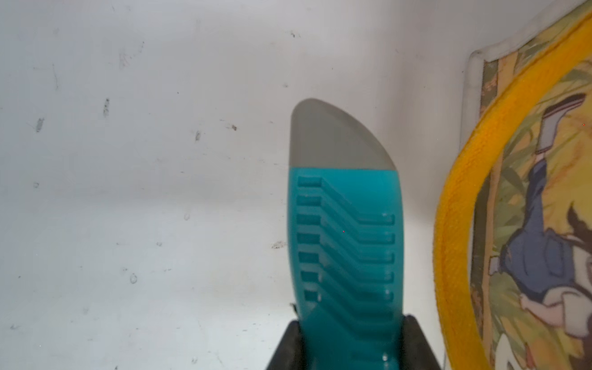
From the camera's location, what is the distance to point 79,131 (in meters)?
0.227

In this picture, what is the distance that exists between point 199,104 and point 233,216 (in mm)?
80

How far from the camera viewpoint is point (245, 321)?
0.680 feet

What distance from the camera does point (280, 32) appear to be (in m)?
0.240

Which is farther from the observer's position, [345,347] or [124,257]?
[124,257]

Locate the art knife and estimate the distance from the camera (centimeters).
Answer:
(343, 224), 8.3 centimeters

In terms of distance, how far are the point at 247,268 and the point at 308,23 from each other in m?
0.182

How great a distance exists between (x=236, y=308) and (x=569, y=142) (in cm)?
20.6

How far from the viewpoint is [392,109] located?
23.1 centimetres

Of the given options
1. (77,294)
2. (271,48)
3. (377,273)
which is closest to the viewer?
(377,273)

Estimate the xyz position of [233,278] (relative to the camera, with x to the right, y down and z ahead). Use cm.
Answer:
(-3.9, 5.6, 21.2)

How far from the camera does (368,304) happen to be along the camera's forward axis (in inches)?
3.12

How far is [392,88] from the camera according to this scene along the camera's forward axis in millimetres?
233

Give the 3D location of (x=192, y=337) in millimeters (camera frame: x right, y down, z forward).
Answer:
(-61, 87, 207)

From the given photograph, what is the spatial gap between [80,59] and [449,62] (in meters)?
0.282

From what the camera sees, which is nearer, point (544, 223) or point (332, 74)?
point (544, 223)

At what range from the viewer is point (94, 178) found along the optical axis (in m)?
0.222

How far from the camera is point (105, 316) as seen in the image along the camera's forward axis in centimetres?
21.0
